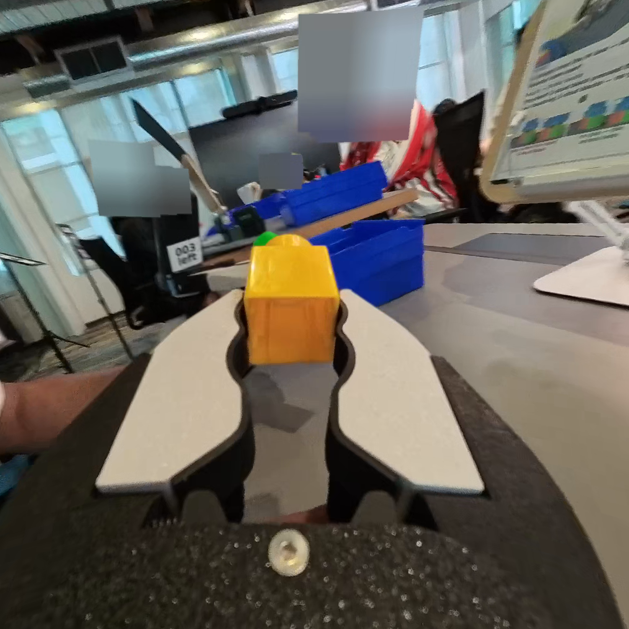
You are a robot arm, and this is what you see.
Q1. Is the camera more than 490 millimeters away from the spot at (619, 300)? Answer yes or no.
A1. no

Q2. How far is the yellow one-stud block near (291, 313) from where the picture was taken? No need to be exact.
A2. approximately 116 millimeters

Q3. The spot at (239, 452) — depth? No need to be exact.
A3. approximately 70 millimeters

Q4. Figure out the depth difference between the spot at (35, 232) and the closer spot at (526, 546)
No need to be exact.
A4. approximately 4166 millimeters

